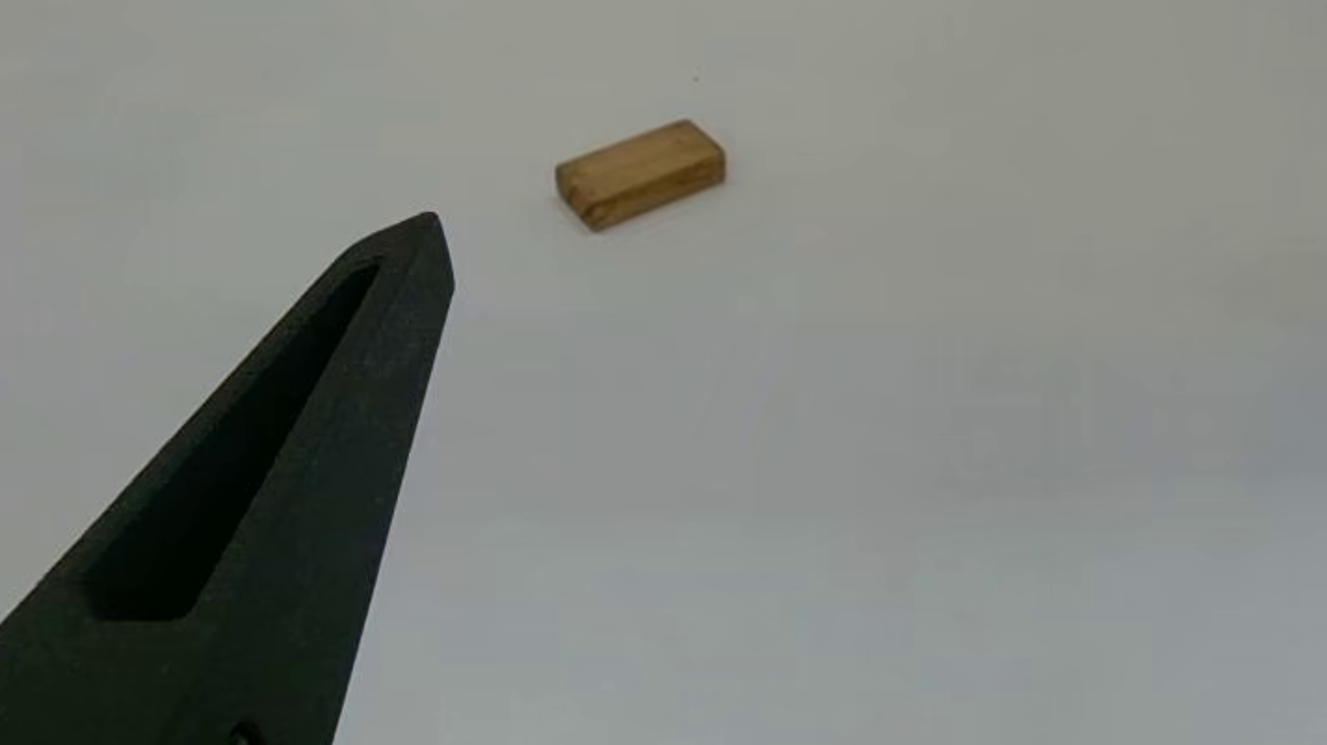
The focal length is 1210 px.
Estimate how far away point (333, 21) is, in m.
0.605
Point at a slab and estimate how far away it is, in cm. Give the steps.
Pixel: (640, 173)
Endpoints: (566, 202), (719, 146)
Size in pixels = √((719 − 566)² + (202 − 146)²) = 163 px
Actual size ≈ 6.9 cm
Distance from the camera = focal length × actual size ÷ size in pixels = 1210 × 6.9 ÷ 163 = 51.2 cm
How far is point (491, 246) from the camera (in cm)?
48.2
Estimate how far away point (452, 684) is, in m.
0.345
